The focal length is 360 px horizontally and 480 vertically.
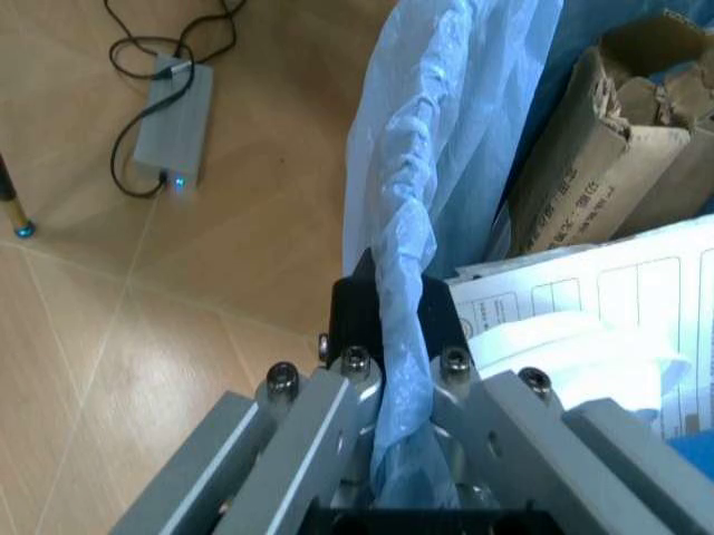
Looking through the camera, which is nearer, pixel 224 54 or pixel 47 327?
pixel 47 327

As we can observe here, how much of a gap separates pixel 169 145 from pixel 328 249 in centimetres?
41.8

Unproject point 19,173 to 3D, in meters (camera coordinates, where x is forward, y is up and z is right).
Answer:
(0.756, 0.161, -0.708)

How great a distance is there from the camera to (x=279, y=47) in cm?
106.6

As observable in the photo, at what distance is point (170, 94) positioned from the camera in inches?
34.34

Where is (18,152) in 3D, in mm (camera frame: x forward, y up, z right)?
(767, 197, -720)

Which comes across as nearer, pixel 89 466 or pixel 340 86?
pixel 89 466

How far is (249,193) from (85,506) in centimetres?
57.4

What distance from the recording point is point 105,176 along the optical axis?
2.652 ft

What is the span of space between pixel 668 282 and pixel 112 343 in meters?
0.851

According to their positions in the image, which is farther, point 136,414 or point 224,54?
point 224,54

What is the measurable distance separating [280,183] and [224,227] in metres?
0.170

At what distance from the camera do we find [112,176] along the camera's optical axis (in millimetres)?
812

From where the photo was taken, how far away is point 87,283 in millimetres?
737

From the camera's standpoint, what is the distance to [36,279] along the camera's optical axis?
28.03 inches

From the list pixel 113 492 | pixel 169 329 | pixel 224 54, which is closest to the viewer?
pixel 113 492

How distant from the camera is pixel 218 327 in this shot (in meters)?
0.792

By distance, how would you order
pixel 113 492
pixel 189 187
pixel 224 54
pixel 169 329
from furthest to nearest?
pixel 224 54 → pixel 189 187 → pixel 169 329 → pixel 113 492

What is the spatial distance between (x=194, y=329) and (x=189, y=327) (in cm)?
1.2

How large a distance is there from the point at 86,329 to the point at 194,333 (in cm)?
20.1

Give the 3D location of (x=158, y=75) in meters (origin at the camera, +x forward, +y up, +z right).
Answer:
(0.875, 0.366, -0.478)

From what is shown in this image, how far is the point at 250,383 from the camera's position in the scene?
30.42 inches

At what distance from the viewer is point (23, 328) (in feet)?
2.241
